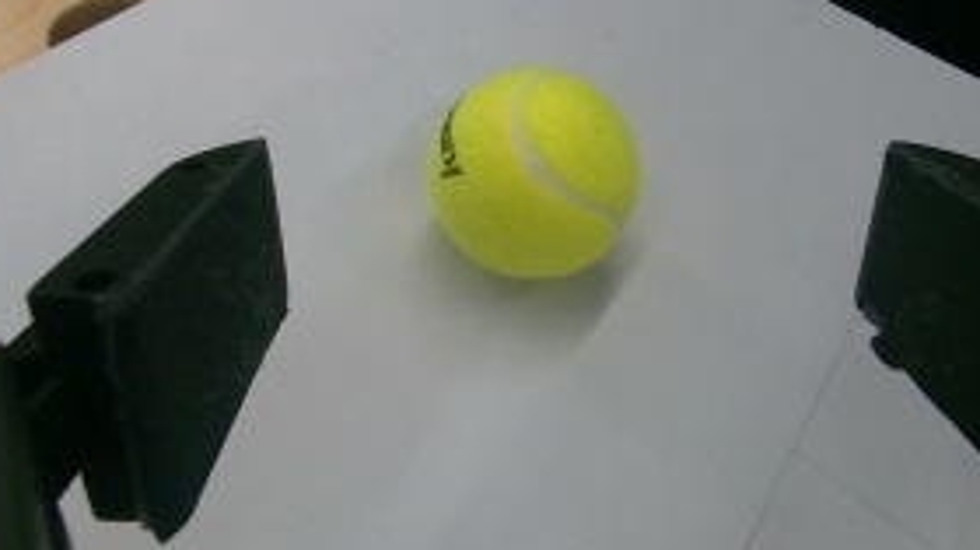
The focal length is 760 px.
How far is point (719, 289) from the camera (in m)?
0.276
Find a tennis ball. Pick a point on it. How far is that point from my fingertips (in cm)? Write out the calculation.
Where the fingertips would meet: at (557, 219), depth ≈ 10.8 cm
Tennis ball: at (533, 169), depth ≈ 21.4 cm
Ahead = object depth − fingertip depth = 21.4 − 10.8 = 10.6 cm
Right of the fingertips ≈ -0.2 cm
Down from the fingertips ≈ -1.9 cm
Straight-line distance = √(ahead² + right² + down²) = √(10.6² + (-0.2)² + (-1.9)²) = 10.8 cm
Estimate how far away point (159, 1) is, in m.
0.314
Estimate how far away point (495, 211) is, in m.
0.220
